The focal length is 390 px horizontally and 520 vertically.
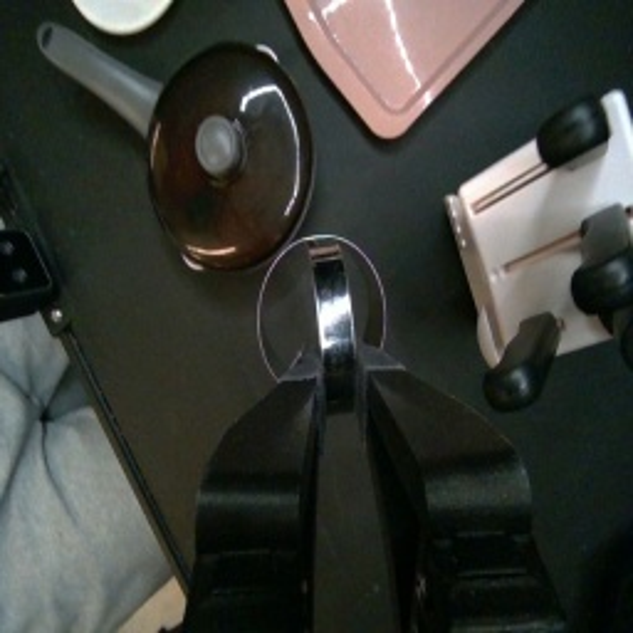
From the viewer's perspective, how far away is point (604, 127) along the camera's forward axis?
10.9 centimetres

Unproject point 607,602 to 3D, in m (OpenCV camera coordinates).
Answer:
(0.203, 0.152, 0.271)

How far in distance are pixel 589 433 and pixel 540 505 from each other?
52mm

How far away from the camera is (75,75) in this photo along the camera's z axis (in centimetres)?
26.4

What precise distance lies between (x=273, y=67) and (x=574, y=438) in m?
0.285

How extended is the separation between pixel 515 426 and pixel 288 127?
22.3cm

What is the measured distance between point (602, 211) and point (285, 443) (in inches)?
5.57

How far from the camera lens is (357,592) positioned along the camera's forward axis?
29.0cm

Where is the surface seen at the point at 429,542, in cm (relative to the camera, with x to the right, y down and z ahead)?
(2.1, 3.2, 7.2)

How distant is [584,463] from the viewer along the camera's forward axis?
0.905 feet

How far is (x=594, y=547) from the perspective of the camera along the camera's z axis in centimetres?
27.6

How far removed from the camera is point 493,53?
278mm

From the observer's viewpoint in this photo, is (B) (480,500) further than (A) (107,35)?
No

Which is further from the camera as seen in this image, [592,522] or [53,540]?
[53,540]

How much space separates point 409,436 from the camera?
83 millimetres

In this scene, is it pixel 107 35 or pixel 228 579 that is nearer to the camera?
pixel 228 579

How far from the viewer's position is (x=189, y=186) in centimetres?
25.3

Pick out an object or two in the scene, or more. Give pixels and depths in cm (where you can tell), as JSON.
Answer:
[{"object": "lidded pan", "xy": [228, 149], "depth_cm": 23.3}, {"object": "cookie cutter", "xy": [317, 297]}, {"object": "white knife block", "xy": [545, 236], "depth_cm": 16.3}]
